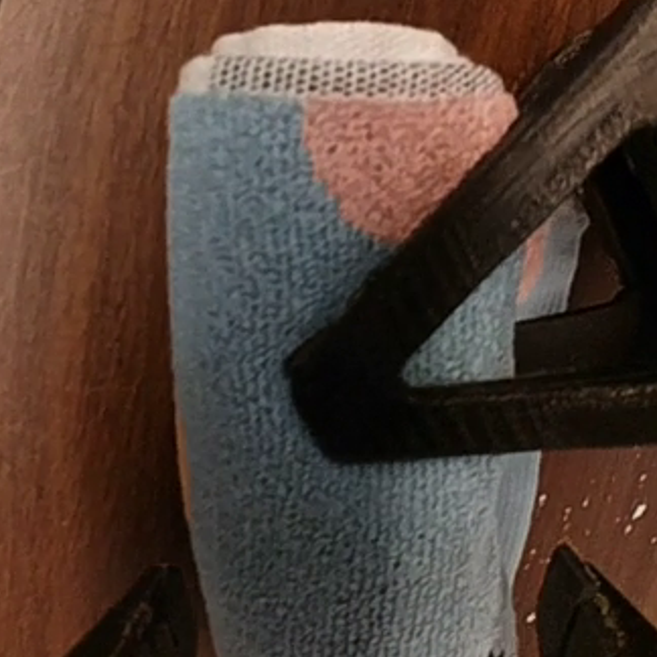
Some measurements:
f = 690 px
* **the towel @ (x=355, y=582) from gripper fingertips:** 0.4 centimetres
